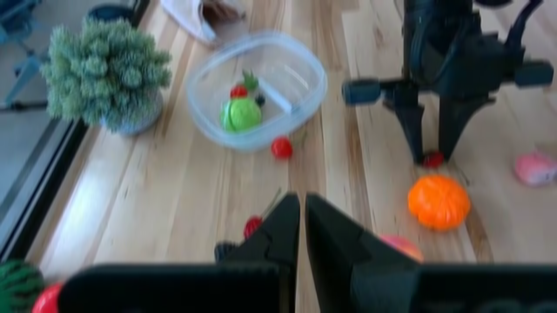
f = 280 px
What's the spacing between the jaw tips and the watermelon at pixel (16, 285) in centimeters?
36.5 centimeters
